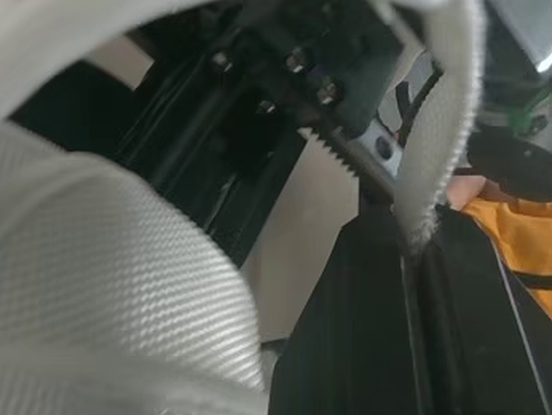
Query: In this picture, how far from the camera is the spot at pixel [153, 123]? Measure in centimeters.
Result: 13.3 cm.
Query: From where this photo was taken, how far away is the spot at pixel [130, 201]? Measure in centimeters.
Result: 9.7 cm.
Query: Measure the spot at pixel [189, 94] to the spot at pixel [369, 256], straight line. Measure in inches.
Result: 3.0 in.
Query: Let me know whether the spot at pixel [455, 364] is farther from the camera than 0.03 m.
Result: Yes.
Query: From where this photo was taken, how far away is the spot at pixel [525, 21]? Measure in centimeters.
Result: 10.4 cm.
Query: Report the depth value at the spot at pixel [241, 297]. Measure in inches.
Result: 4.7 in.
